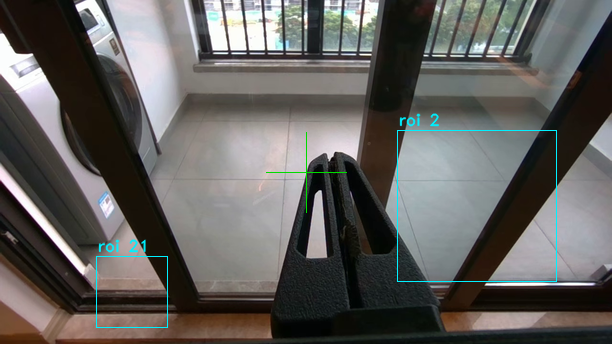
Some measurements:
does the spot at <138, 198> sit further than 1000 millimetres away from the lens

no

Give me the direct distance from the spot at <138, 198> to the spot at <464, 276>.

roughly 837 millimetres

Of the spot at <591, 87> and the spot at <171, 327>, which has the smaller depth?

the spot at <591, 87>

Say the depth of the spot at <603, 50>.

roughly 410 millimetres

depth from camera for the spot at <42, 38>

roughly 452 millimetres

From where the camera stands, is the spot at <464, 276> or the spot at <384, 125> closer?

the spot at <384, 125>

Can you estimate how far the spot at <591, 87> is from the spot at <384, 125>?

roughly 299 millimetres

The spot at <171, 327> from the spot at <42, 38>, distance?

roughly 1025 millimetres

